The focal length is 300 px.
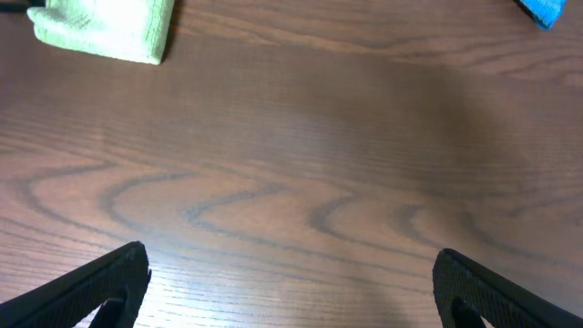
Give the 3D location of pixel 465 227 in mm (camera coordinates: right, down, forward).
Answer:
(200, 73, 331)

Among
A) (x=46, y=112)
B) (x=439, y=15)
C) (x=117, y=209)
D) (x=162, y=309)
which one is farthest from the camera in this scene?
(x=439, y=15)

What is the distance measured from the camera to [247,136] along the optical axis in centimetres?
34.8

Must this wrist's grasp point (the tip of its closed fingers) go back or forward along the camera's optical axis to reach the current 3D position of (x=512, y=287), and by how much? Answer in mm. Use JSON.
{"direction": "back", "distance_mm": 27}

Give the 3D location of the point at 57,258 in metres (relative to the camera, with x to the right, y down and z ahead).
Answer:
(-0.247, 0.102, 0.313)

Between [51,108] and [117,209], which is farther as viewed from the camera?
[51,108]

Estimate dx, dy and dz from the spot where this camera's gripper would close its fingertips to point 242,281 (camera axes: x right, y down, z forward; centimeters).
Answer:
(-4.9, 9.1, 21.8)

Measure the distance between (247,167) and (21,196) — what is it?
25.3 centimetres

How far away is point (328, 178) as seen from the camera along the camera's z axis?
0.340 metres

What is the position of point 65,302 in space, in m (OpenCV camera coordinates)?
(-0.047, 0.029, 0.061)

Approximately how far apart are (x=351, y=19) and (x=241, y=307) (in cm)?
37.3

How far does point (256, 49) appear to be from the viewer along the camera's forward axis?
1.227 feet

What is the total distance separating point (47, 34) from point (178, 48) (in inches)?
5.97

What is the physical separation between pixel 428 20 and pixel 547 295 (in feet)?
1.160

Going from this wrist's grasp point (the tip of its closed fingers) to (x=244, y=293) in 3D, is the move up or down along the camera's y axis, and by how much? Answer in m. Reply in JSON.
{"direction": "down", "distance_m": 0.103}

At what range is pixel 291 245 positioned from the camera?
0.322m

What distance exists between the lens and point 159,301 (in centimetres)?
30.7

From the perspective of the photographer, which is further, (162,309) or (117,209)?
(117,209)

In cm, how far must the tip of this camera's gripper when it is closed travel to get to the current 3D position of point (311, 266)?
23.7

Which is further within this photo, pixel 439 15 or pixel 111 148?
pixel 439 15

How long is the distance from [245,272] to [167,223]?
0.333ft

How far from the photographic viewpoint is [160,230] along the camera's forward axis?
0.322m

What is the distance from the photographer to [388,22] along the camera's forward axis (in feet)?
1.272

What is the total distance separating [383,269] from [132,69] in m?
0.378

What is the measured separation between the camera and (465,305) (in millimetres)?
81

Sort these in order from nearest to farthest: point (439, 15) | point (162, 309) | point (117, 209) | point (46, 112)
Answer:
point (162, 309), point (117, 209), point (46, 112), point (439, 15)

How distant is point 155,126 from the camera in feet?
1.142
